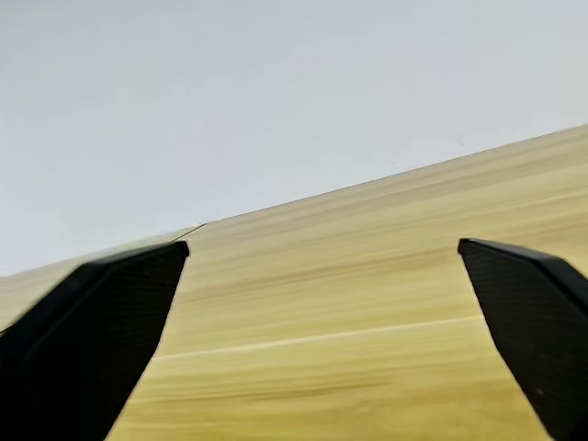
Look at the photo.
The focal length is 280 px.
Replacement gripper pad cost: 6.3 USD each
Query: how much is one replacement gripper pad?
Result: One replacement pad costs 6.3 USD.
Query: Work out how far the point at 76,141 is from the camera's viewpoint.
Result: 63 centimetres
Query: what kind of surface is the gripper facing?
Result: It's a light yellowish-brown surface with a wood-grain look.
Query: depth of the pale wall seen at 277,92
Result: 58 centimetres
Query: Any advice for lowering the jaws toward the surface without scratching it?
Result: go slow, stop at light contact
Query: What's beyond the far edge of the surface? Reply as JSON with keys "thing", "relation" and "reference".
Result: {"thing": "plain pale wall", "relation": "beyond", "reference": "far edge of the surface"}
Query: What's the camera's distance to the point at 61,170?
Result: 66 centimetres
